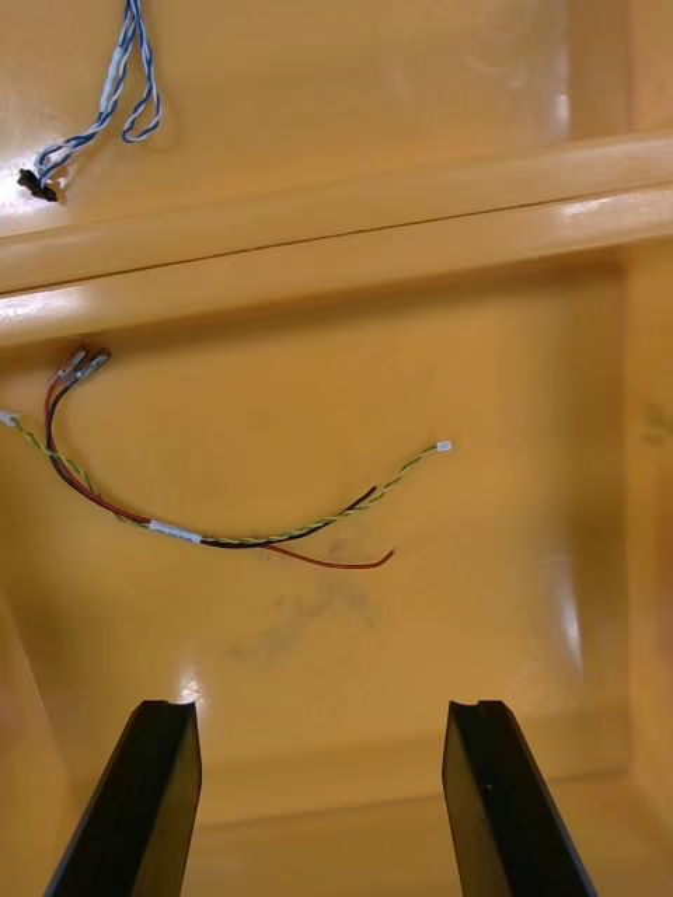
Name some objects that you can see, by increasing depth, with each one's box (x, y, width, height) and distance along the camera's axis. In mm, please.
- yellow plastic bin: [0, 0, 673, 897], 164 mm
- blue white twisted cable: [35, 0, 126, 188], 208 mm

